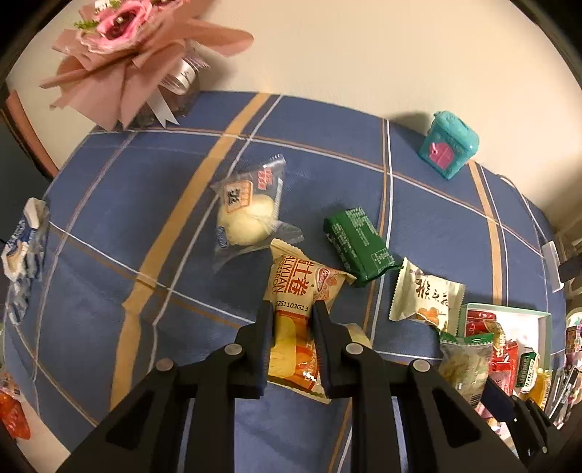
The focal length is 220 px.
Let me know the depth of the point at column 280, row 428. 15.1cm
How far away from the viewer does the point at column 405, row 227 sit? 23.8cm
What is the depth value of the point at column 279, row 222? 19.2cm
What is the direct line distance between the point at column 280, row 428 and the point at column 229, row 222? 18.9cm
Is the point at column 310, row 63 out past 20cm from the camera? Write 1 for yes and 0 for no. 1
